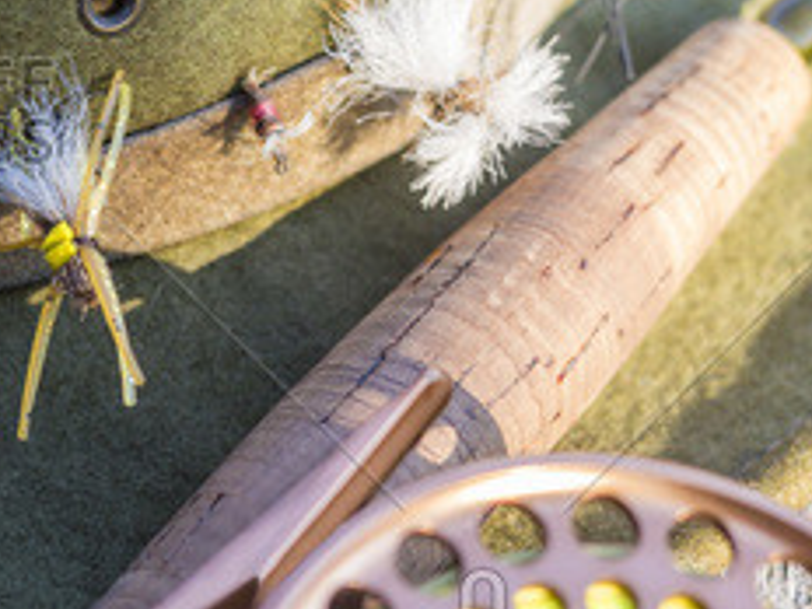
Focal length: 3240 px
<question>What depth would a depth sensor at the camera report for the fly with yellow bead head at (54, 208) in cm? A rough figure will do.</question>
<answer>34</answer>
